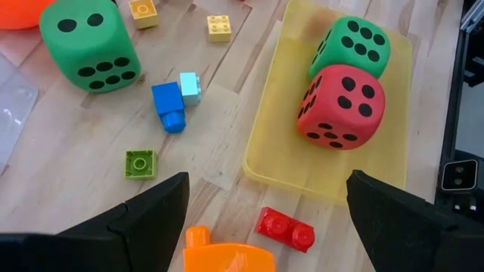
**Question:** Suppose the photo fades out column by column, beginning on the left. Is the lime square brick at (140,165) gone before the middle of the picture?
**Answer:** yes

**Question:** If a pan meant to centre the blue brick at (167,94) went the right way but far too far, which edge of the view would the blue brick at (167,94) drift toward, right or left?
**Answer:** right

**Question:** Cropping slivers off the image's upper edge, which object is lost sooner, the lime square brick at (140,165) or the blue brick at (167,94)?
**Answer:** the blue brick

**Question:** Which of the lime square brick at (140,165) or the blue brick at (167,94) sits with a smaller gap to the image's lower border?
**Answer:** the lime square brick

